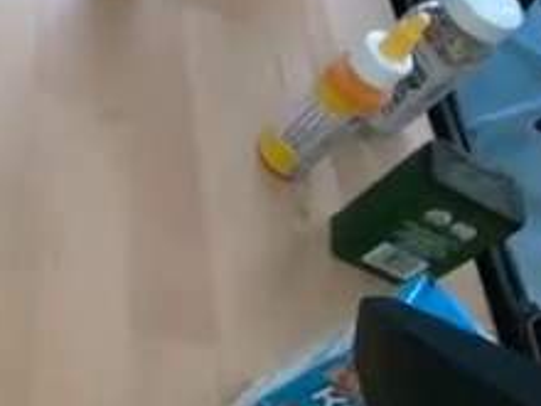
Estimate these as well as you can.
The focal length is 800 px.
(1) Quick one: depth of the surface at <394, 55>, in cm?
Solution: Approximately 41.1 cm.
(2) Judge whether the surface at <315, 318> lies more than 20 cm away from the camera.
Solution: Yep.
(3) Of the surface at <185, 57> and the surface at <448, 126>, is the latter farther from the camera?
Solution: Yep.
